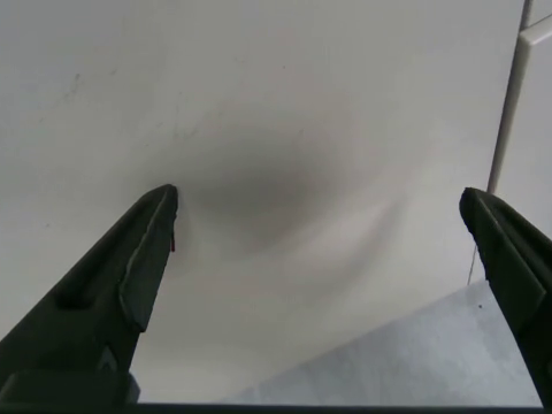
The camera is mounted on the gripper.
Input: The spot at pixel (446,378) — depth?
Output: About 22.0 in.
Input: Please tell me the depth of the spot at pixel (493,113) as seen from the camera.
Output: About 7.2 in.
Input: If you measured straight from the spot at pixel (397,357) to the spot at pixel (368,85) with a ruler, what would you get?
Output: About 22.4 in.
